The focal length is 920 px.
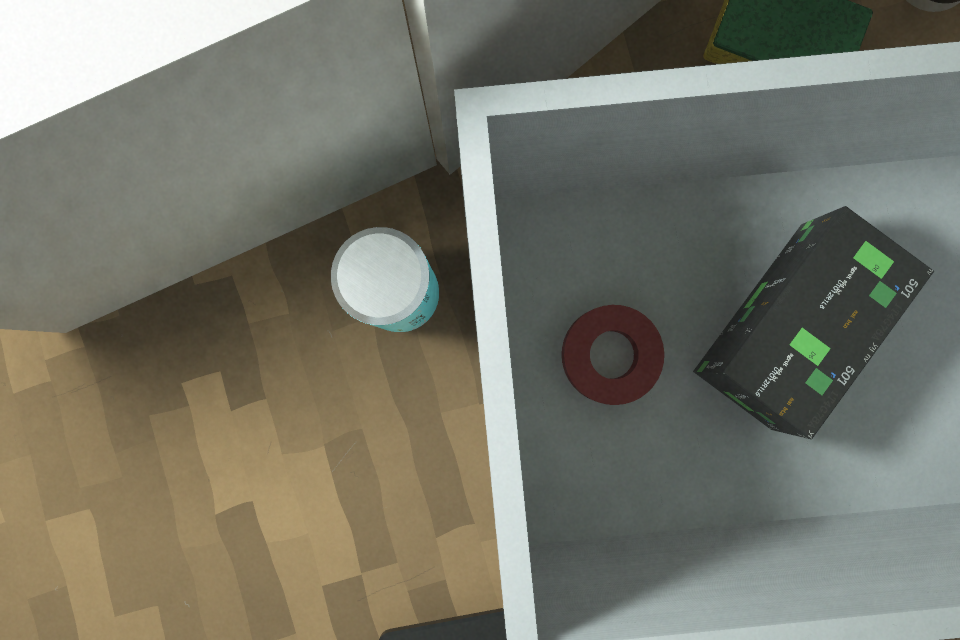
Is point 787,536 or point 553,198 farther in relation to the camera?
point 553,198

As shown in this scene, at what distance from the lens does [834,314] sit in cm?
54.3

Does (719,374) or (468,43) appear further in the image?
(719,374)

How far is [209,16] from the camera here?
0.31 m

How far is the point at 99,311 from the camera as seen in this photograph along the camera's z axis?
60.4 centimetres

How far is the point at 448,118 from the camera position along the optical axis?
488mm

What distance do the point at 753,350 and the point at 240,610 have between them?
0.37m

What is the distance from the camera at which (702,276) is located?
62.1cm

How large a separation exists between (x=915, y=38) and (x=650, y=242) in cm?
23.3

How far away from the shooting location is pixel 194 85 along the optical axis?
331 mm

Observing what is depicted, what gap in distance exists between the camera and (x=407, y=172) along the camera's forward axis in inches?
24.01

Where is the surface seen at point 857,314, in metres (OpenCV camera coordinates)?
(0.224, -0.003, 0.543)

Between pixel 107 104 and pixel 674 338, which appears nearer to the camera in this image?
pixel 107 104

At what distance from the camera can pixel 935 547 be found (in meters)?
0.50

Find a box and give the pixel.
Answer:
[813,322]

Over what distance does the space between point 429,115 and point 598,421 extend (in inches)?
9.37

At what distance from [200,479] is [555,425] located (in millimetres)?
242

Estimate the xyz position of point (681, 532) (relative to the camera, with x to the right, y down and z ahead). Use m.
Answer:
(0.133, 0.140, 0.606)
